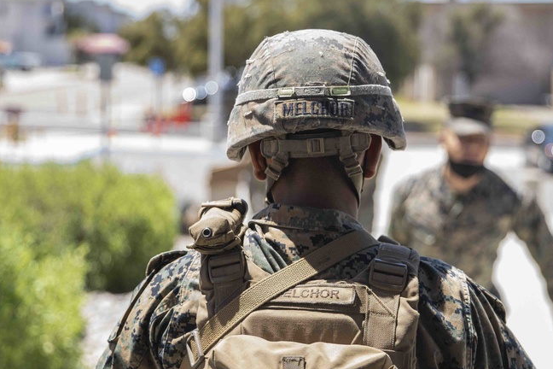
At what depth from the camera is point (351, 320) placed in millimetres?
1653

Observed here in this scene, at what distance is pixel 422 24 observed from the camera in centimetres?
3858

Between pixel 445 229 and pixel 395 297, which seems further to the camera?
pixel 445 229

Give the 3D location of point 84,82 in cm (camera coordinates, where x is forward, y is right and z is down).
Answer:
(5775, -1228, -655)

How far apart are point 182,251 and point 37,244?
6100mm

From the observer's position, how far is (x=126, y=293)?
8217 mm

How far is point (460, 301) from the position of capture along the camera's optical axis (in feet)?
5.87

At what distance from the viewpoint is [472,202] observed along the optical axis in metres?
4.42

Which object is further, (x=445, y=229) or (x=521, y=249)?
(x=521, y=249)

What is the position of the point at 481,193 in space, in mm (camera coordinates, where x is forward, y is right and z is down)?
(4433, 1040, 45)

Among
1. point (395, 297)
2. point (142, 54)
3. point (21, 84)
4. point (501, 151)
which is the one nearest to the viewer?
point (395, 297)

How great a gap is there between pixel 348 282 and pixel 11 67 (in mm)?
66877

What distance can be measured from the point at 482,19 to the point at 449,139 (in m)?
38.2

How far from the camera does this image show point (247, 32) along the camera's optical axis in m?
32.0

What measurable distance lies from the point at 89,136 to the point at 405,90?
23.5 metres

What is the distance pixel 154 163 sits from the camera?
20.8 meters

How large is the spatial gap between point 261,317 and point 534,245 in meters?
2.84

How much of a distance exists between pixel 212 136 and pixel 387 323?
22905 mm

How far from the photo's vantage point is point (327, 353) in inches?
62.4

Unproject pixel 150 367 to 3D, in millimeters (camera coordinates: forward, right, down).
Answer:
(1848, -260, 379)

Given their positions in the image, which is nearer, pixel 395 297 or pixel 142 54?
pixel 395 297

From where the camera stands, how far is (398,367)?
1.64 m

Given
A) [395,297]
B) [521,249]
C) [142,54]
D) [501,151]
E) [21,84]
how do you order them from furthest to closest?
[21,84] → [142,54] → [501,151] → [521,249] → [395,297]
